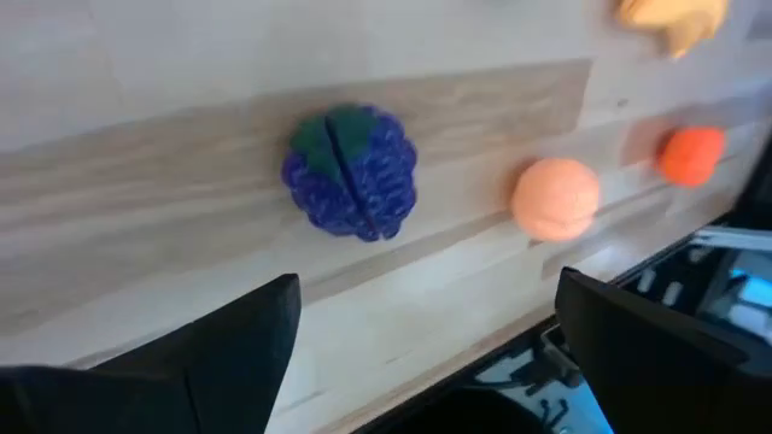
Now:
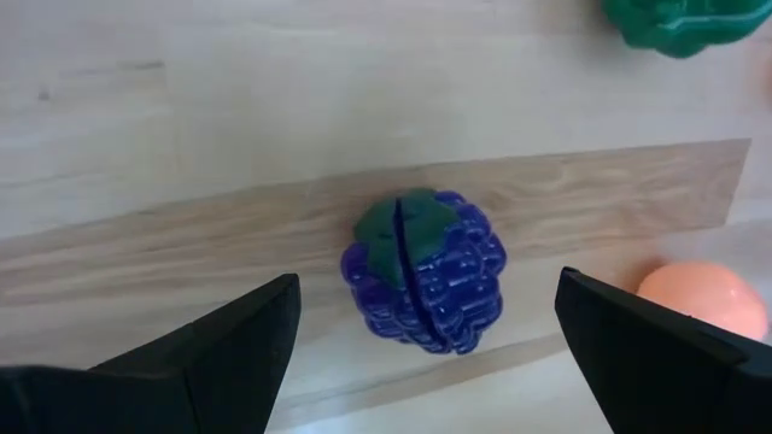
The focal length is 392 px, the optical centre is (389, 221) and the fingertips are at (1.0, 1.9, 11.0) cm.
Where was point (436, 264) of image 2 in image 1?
[365, 162]
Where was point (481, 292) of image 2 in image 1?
[401, 183]
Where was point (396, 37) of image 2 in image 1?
out of view
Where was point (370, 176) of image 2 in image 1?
[296, 96]
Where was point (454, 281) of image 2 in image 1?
[380, 174]
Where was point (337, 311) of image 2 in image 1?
[282, 218]
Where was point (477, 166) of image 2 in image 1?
[387, 84]
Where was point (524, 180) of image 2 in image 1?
[426, 95]
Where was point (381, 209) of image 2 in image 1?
[311, 124]
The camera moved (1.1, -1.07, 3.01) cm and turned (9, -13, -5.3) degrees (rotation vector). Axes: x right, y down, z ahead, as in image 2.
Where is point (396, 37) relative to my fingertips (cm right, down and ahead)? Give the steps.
Same point in image 1: out of view, so can't triangulate
Estimated depth ≈ 12.2 cm
Right of the camera = (x − centre x) × depth / focal length = (396 − 389) × 12.2 / 392 = 0.2 cm
Down from the camera = (y − centre y) × depth / focal length = (37 − 221) × 12.2 / 392 = -5.7 cm
Offset = (right, down, depth) − fingertips = (0.2, -5.7, 12.2) − (1.0, 1.9, 11.0) = (-0.8, -7.6, 1.2) cm
Between the fingers? no
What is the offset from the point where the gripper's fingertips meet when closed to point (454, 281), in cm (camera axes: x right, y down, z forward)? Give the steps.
Same point in image 1: (380, 174)
Lens distortion: small
With the camera's turn undone = (380, 174) rotated by (-9, 13, 5.3) degrees = (472, 239)
Shift in y = 239 − 281 = -42 px
Pixels from centre = 239 − 221 = 18 px
Depth = (focal length × move down − pixels from centre × move ahead) / shift = (392 × (-1.07) − 18 × 3.01) / (-42) = (-419.44 − 54.18) / (-42) = -473.62 / (-42) = 11.3 cm
Right of the camera = (x − centre x) × depth / focal length = (454 − 389) × 11.3 / 392 = 1.9 cm
Down from the camera = (y − centre y) × depth / focal length = (281 − 221) × 11.3 / 392 = 1.7 cm
Offset = (right, down, depth) − fingertips = (1.9, 1.7, 11.3) − (1.0, 1.9, 11.0) = (0.9, -0.2, 0.3) cm
Between the fingers? yes
